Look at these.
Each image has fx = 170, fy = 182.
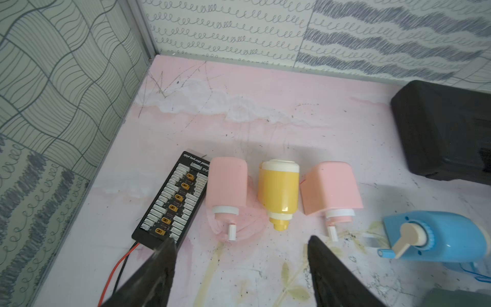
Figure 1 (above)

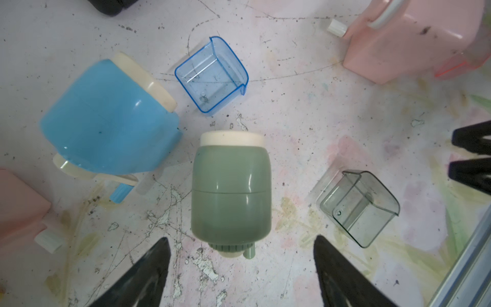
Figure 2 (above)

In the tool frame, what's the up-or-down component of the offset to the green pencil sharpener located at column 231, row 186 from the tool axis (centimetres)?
Move 2.4 cm up.

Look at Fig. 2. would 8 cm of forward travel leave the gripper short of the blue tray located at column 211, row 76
yes

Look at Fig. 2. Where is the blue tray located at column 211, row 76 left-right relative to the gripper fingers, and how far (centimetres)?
3.4 cm left.

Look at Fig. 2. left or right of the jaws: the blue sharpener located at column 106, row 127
Easy: left.

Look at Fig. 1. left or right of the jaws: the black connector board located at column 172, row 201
Left for the black connector board located at column 172, row 201.

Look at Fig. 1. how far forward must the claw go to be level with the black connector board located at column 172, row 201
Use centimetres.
That'd be 14.4 cm.

